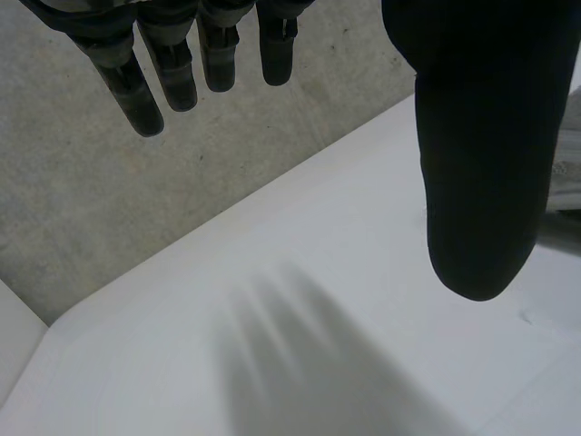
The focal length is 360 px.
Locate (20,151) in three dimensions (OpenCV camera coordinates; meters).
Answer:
(-0.398, -0.103, 0.519)

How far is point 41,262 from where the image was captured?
1.836ft

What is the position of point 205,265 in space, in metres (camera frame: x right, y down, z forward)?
(-0.115, 0.060, 0.477)

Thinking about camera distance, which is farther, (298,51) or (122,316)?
(298,51)

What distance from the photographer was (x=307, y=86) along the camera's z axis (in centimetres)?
64.5

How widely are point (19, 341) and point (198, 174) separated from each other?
349 millimetres

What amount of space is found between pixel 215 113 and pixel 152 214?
7.93 inches

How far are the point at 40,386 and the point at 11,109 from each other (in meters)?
0.381

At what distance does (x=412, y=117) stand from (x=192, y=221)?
420 mm

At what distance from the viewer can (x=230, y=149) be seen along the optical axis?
2.040 ft

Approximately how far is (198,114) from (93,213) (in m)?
0.233

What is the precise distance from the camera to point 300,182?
59.4 centimetres

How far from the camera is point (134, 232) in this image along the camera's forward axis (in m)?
0.597

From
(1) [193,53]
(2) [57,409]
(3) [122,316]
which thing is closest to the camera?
(2) [57,409]

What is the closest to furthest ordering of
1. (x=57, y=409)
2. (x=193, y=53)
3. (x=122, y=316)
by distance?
(x=57, y=409)
(x=122, y=316)
(x=193, y=53)

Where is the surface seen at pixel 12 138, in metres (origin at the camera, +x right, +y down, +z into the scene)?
(-0.405, -0.120, 0.512)

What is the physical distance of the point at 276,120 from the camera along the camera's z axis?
2.095 feet

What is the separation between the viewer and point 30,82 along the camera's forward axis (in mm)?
505

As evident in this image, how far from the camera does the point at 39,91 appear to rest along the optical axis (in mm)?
511

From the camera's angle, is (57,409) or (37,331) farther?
(37,331)

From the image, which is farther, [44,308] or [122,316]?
[44,308]

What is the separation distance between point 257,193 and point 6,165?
0.378 metres

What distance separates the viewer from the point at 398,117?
0.638 m
